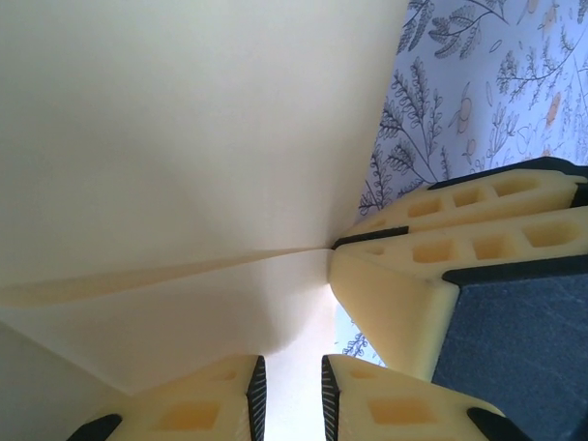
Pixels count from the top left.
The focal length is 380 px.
The separation between the fingertips and the paper at pixel (168,145) measures 6.1 centimeters.
